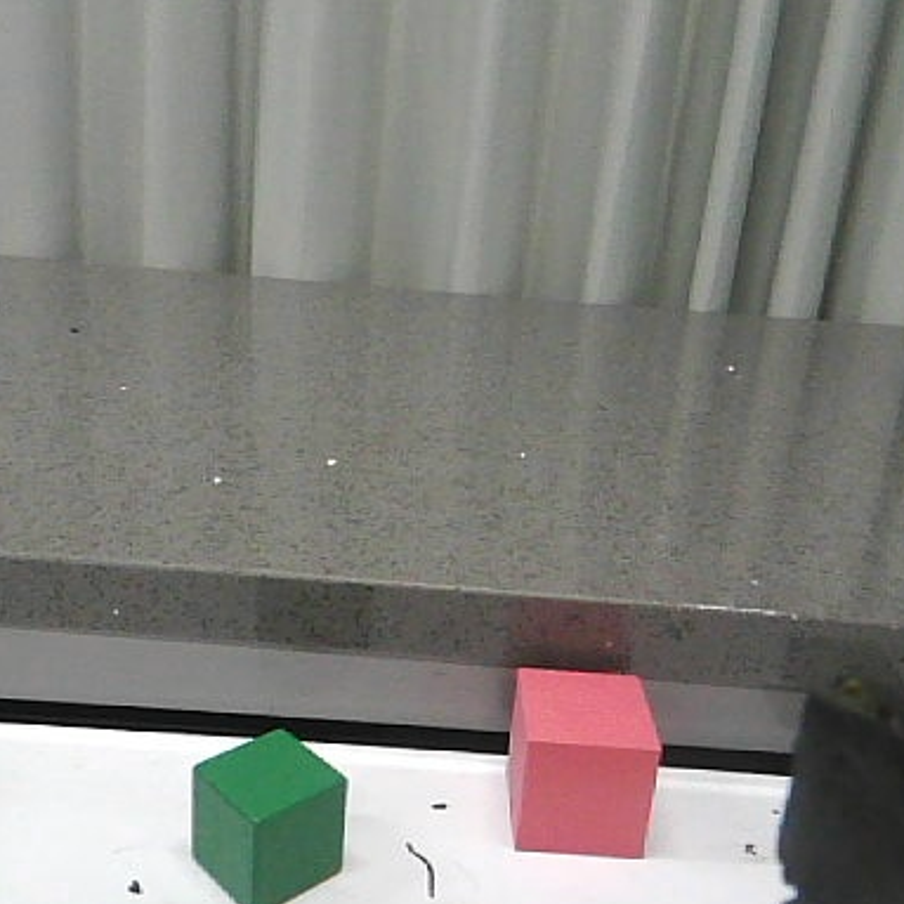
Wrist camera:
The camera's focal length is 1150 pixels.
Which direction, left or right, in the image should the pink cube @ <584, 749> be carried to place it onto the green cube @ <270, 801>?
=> Left.
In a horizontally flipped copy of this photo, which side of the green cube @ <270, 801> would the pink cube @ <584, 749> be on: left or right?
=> Left.
